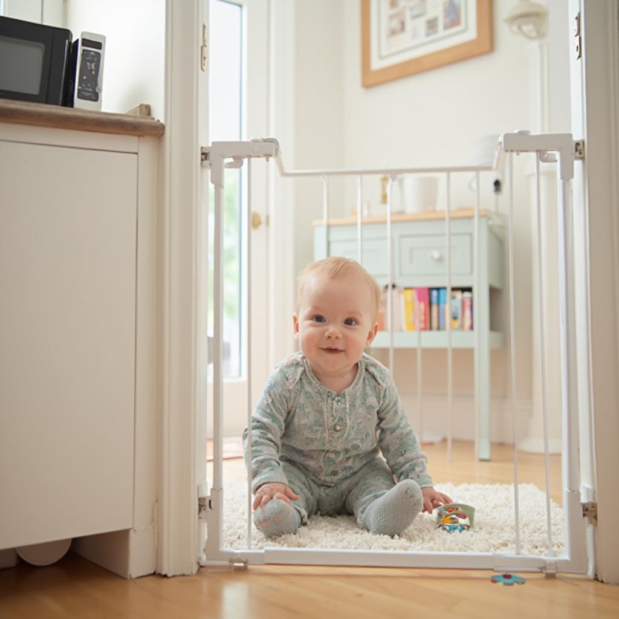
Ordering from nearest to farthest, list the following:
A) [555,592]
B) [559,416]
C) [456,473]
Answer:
1. [555,592]
2. [456,473]
3. [559,416]

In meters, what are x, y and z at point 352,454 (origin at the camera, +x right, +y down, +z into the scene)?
(0.10, 0.34, 1.61)

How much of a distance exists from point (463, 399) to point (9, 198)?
7.79ft

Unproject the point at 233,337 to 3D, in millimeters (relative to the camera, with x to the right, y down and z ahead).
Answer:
(-357, 131, 3209)

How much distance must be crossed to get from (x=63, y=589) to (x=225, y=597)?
0.96 ft

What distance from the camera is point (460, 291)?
281cm

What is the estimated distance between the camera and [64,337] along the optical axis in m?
1.20

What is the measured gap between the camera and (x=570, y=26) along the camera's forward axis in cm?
133

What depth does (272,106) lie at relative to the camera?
3262 mm

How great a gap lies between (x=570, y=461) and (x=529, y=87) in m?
2.12

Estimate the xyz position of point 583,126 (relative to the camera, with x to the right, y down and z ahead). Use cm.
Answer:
(50, -34, 127)

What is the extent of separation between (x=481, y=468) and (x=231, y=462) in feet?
2.88

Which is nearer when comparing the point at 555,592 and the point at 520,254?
the point at 555,592

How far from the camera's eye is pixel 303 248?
3.36 metres

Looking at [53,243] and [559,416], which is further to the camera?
[559,416]

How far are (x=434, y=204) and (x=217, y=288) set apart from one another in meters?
1.79

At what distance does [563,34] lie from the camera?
2.66 meters

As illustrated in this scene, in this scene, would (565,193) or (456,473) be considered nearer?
(565,193)

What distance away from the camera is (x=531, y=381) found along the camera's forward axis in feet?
9.63

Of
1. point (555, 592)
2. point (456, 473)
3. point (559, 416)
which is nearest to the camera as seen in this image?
point (555, 592)

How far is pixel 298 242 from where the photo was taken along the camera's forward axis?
3348mm

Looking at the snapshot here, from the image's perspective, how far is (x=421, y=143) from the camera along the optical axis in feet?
10.6

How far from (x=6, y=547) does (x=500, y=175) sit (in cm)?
245
